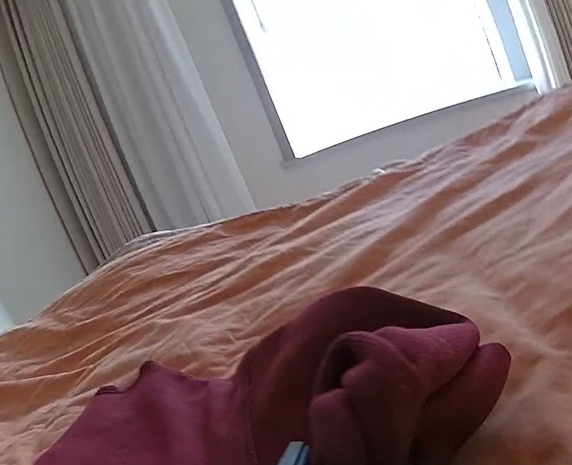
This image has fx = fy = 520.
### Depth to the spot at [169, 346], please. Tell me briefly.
About 0.463 metres from the camera.

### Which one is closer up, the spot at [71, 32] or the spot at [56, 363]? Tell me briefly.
The spot at [56, 363] is nearer the lens.

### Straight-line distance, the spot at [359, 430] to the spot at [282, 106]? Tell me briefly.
My estimate is 2.876 metres.

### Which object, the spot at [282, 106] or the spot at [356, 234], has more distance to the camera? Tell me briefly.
Farther: the spot at [282, 106]

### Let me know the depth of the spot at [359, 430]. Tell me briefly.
That's 0.122 metres.

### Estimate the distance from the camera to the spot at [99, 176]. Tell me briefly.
Around 2.940 metres.

